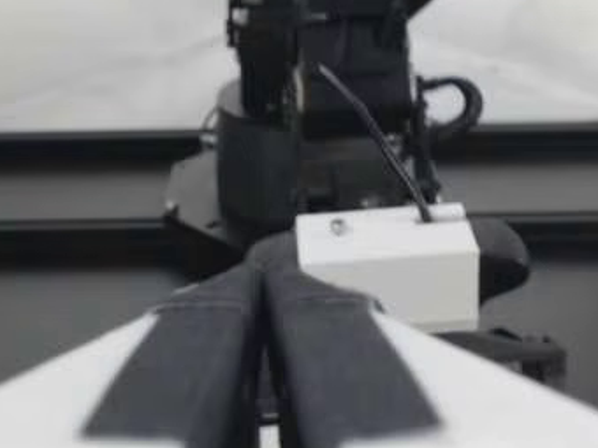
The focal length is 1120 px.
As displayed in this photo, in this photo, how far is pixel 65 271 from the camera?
0.725 m

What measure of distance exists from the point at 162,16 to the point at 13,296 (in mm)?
307

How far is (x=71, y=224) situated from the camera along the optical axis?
748mm

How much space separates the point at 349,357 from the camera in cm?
8.6

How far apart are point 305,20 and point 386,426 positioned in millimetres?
335

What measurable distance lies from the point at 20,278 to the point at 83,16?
277 millimetres

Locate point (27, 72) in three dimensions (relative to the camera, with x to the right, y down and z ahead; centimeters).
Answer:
(-22.4, -12.5, 92.3)

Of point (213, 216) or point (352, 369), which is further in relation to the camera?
point (213, 216)

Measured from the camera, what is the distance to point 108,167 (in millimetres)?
858

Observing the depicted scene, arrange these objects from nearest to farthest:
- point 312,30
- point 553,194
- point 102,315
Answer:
point 312,30 < point 102,315 < point 553,194

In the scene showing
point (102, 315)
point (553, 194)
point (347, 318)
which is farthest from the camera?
point (553, 194)

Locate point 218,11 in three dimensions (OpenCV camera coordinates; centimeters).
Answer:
(-6.5, -17.2, 90.7)

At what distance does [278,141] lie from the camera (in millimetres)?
682

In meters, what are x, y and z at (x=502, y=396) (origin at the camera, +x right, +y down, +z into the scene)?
(0.014, 0.012, 0.076)

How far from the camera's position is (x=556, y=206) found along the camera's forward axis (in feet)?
2.624

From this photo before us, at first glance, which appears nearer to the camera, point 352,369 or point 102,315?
point 352,369

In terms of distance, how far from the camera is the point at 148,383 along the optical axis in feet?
0.261

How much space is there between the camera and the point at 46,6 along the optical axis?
2.950 feet

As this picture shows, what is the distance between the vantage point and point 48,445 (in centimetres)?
6.8

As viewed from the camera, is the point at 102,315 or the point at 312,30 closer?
the point at 312,30

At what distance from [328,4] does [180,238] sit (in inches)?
14.29

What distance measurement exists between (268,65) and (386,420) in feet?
1.987

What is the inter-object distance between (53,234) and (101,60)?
22.8cm
